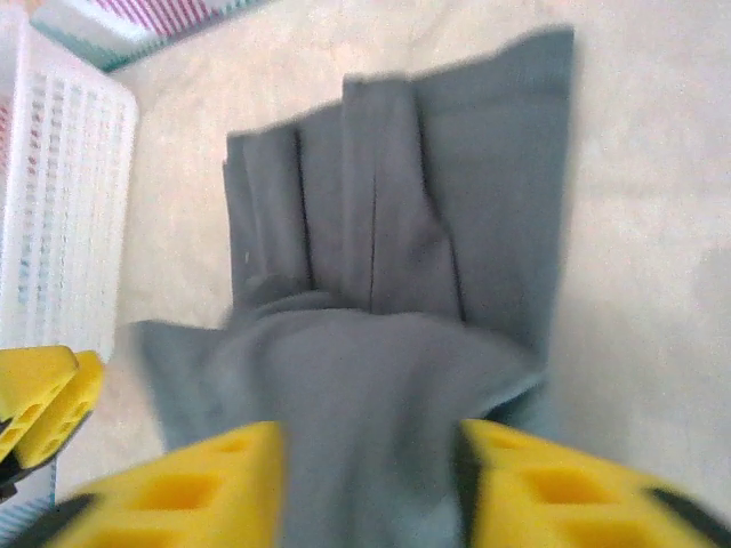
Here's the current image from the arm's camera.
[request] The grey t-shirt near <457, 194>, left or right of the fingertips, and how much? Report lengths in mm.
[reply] 45 to the right
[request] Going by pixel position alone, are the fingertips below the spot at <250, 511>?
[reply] no
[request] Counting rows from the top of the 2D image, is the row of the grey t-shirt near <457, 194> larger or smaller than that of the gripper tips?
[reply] smaller
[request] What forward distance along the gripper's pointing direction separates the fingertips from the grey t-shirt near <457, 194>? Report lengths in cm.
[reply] 14.7
